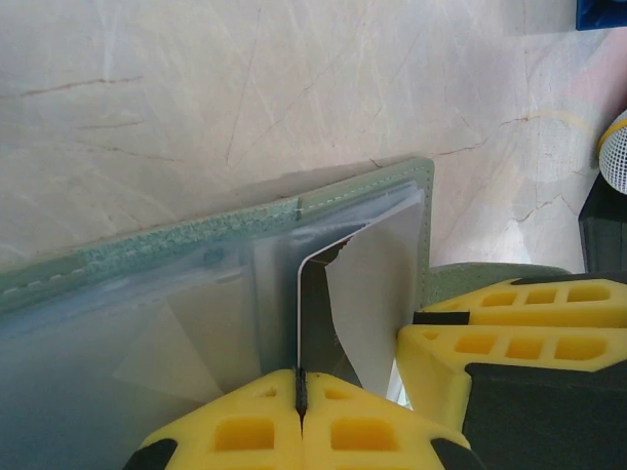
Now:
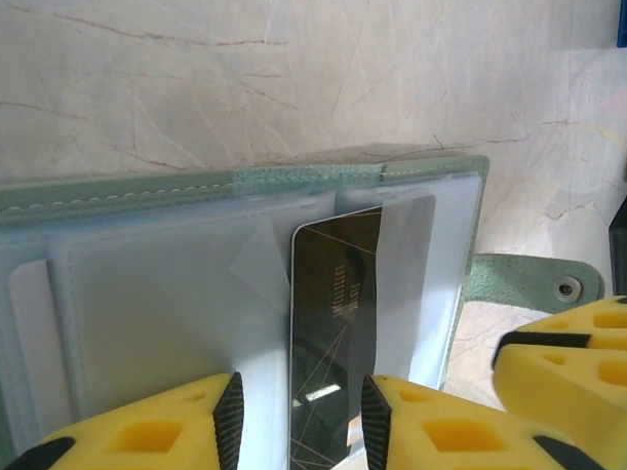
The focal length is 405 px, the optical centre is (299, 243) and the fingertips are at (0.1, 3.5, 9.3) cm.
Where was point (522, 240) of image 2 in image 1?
[488, 250]
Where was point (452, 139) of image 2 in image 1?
[393, 158]
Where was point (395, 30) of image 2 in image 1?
[303, 41]
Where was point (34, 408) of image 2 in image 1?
out of view
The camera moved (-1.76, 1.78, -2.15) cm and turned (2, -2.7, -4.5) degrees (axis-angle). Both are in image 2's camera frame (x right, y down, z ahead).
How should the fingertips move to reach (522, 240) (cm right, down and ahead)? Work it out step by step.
In image 1: (488, 250)
Lens distortion: small
With the camera's turn undone = (488, 250) rotated by (-2, 2.7, 4.5) degrees = (510, 280)
Shift in y = 280 - 240 = 40 px
Pixels from centre = 280 - 243 = 37 px
Depth = (focal length * move down - pixels from centre * move ahead) / shift = (405 * 1.78 - 37 * (-2.15)) / 40 = (720.9 - (-79.55)) / 40 = 800.45 / 40 = 20.0 cm
Right of the camera = (x - centre x) * depth / focal length = (522 - 299) * 20.0 / 405 = 11.0 cm
Down from the camera = (y - centre y) * depth / focal length = (240 - 243) * 20.0 / 405 = -0.1 cm
Offset = (right, down, depth) - fingertips = (11.0, -0.1, 20.0) - (0.1, 3.5, 9.3) = (10.9, -3.6, 10.7) cm
Between the fingers? no
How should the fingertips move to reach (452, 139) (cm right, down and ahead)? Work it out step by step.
In image 1: (393, 158)
Lens distortion: small
With the camera's turn undone = (393, 158) rotated by (-2, 2.7, 4.5) degrees = (419, 180)
Shift in y = 180 - 139 = 41 px
Pixels from centre = 180 - 243 = -63 px
Depth = (focal length * move down - pixels from centre * move ahead) / shift = (405 * 1.78 - (-63) * (-2.15)) / 41 = (720.9 - 135.45) / 41 = 585.45 / 41 = 14.3 cm
Right of the camera = (x - centre x) * depth / focal length = (452 - 299) * 14.3 / 405 = 5.4 cm
Down from the camera = (y - centre y) * depth / focal length = (139 - 243) * 14.3 / 405 = -3.7 cm
Offset = (right, down, depth) - fingertips = (5.4, -3.7, 14.3) - (0.1, 3.5, 9.3) = (5.3, -7.2, 5.0) cm
Between the fingers? no
